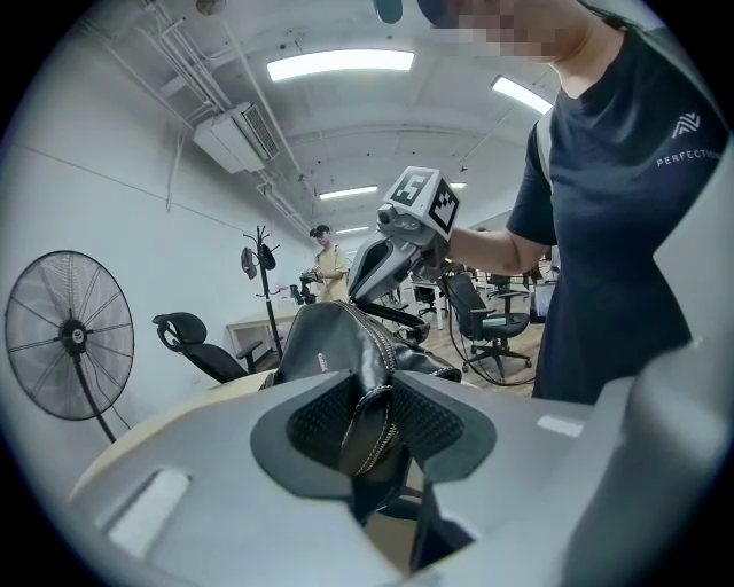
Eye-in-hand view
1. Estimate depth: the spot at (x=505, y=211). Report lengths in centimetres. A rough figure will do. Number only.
354
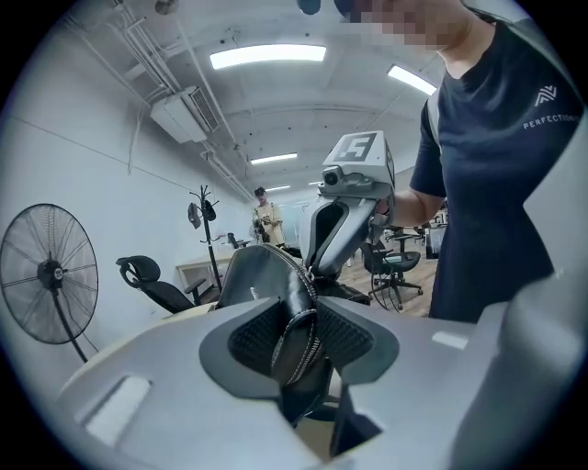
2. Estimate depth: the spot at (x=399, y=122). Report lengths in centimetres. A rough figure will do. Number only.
272
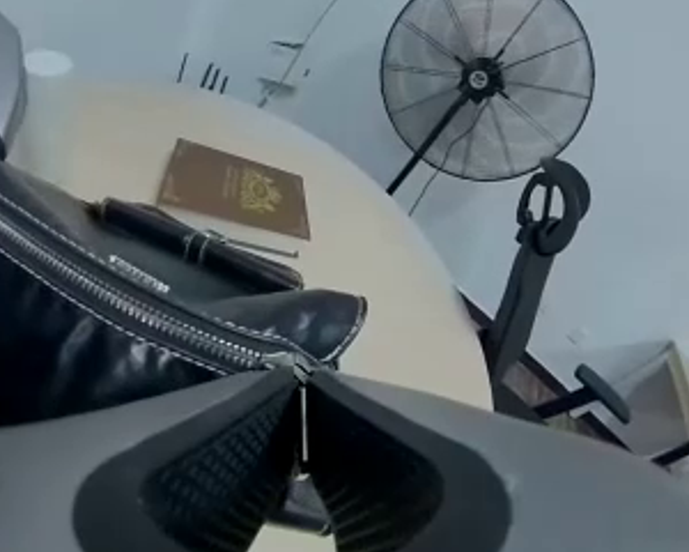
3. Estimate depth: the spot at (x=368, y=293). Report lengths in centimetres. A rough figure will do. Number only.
57
